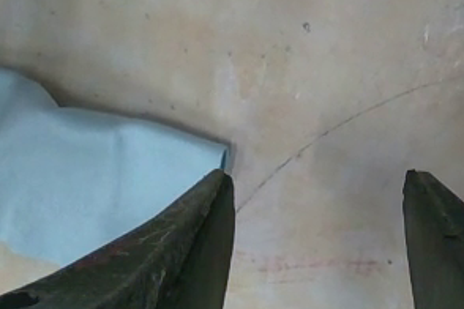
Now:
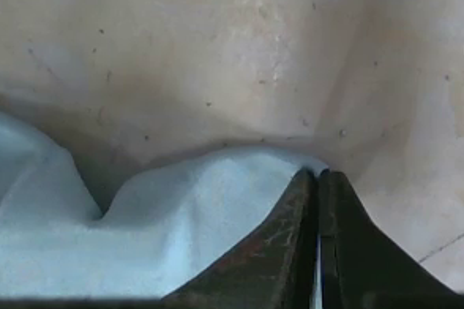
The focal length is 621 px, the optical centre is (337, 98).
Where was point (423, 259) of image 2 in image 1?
[239, 209]
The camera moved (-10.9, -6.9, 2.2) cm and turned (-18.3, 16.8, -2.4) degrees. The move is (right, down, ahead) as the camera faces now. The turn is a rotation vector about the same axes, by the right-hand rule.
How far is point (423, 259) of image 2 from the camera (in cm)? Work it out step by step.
Match in image 1: (239, 209)
Lens distortion: small
Corrected for the turn = (239, 209) rotated by (18.3, -16.8, 2.4) degrees = (36, 0)
Shift in x = 36 - 423 = -387 px
Pixels from centre = 36 - 337 = -301 px
Depth = (focal length · move right - pixels from centre · move ahead) / shift = (621 · (-10.9) - (-301) · 2.2) / (-387) = (-6768.9 - (-662.2)) / (-387) = -6106.7 / (-387) = 15.8 cm
